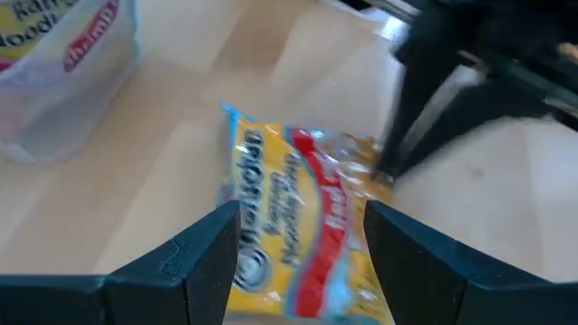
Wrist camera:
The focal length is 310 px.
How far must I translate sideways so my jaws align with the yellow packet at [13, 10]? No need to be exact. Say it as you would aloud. left one hundred seventeen millimetres
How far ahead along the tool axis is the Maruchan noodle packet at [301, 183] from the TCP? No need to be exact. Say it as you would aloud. seventy-four millimetres
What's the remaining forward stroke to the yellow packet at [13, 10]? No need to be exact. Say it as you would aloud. forty-four millimetres
